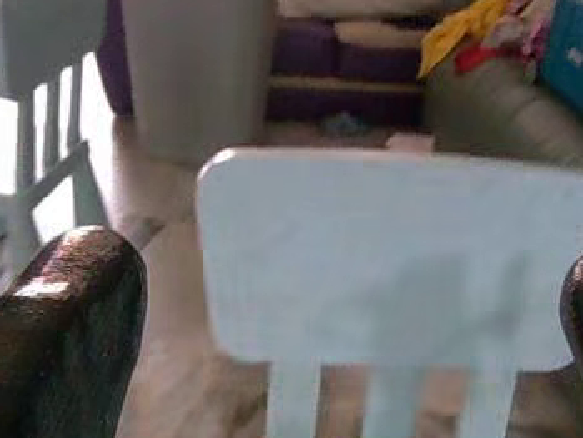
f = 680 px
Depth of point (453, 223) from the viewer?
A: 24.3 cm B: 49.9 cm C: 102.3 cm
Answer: B
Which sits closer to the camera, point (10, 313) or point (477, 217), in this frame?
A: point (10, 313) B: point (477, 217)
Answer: A
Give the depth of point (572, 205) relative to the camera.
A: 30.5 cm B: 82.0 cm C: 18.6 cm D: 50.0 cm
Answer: D
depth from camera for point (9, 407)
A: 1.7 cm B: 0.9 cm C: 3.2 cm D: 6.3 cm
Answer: D
